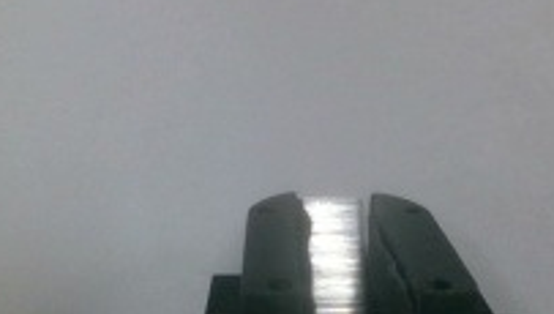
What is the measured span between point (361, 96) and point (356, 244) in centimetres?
5.3

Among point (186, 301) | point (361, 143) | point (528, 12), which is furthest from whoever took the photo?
point (528, 12)

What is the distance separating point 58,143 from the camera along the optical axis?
0.139 m

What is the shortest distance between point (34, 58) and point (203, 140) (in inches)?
2.17

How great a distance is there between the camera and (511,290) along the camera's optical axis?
11.0 cm

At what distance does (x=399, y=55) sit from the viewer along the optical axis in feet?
0.487

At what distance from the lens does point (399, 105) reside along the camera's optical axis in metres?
0.139

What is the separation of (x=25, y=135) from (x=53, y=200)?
2.2cm

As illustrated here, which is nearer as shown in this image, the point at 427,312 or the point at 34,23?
the point at 427,312

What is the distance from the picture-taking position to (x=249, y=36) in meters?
0.156

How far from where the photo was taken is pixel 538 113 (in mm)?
135

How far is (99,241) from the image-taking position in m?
0.123

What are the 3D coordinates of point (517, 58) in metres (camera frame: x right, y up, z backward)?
(0.058, 0.024, -0.145)

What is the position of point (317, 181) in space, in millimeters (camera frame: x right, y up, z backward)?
(9, -5, -128)

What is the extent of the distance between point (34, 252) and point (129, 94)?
0.045 meters

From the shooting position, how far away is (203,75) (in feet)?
0.489

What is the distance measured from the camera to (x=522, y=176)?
125mm

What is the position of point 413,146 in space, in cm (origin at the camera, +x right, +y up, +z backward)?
(3.0, 0.2, -13.2)

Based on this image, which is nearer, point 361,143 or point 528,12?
point 361,143

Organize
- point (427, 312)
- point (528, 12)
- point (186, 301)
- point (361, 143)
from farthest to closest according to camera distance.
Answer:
point (528, 12) → point (361, 143) → point (186, 301) → point (427, 312)

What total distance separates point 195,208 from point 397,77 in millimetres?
58

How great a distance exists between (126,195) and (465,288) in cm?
8.1
